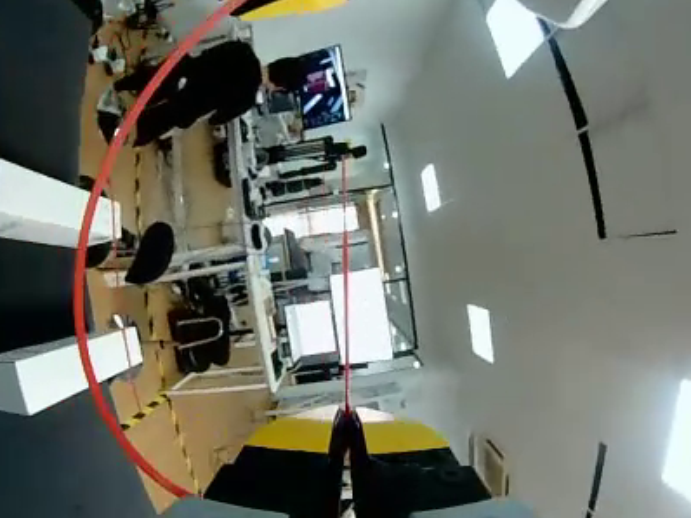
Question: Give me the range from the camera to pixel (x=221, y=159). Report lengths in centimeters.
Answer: I'd say 397.9cm.

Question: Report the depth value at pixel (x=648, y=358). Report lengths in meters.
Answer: Looks like 1.304m.

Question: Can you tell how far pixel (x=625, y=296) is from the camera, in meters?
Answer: Close to 1.488m.

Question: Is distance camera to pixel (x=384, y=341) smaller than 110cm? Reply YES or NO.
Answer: NO

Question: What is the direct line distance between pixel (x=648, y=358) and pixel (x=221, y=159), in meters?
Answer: The distance is about 4.313m.

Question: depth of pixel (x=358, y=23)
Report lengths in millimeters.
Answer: Roughly 3100mm from the viewpoint.

